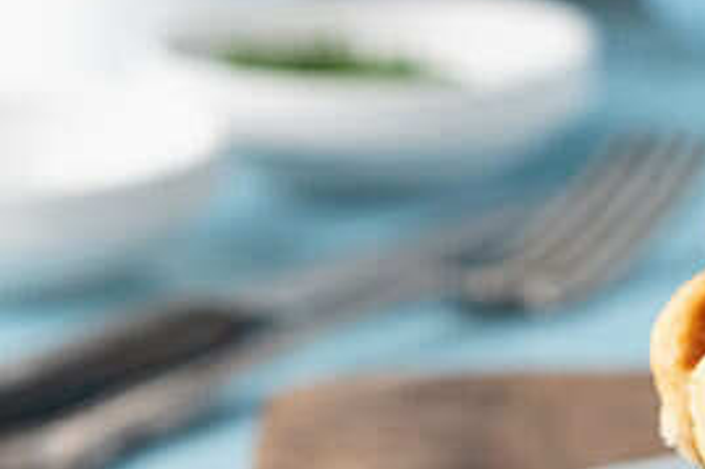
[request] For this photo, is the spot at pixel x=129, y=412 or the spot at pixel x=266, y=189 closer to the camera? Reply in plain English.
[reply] That would be the spot at pixel x=129, y=412.
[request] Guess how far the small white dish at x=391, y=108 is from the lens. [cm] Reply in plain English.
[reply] Depth: 98.9 centimetres.
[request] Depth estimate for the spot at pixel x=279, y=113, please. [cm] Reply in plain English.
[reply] About 99.4 centimetres.
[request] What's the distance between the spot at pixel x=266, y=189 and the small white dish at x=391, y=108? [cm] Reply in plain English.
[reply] Somewhere around 6.5 centimetres.
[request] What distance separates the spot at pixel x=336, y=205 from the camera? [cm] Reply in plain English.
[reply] About 102.5 centimetres from the camera.
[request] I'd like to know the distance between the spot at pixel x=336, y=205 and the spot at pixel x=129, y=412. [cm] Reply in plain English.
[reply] Roughly 18.4 centimetres.
